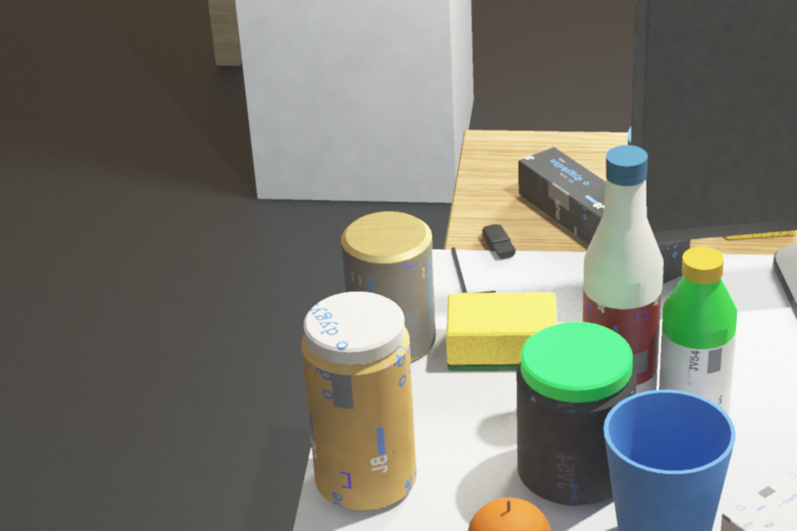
Input: From where this photo was taken, how far away is the jar located at x=359, y=400?
Output: 1.20 metres.
Input: How far apart, point to point, are the spot at pixel x=98, y=456 and the jar located at x=359, y=400?
Output: 1.23 metres.
Input: How far are the sponge located at x=494, y=328 and the hex key located at x=461, y=275 from each other?
Output: 0.14 metres.
Input: Need the farther of the hex key located at x=461, y=275 and the spot at pixel x=695, y=10 from the camera.
Output: The hex key located at x=461, y=275.
Input: Need depth of the sponge located at x=494, y=328 from the camera.
Output: 1.38 metres.
Input: What's the spatial distance between the spot at pixel x=695, y=10 and the spot at pixel x=222, y=363?
Output: 1.38 metres.
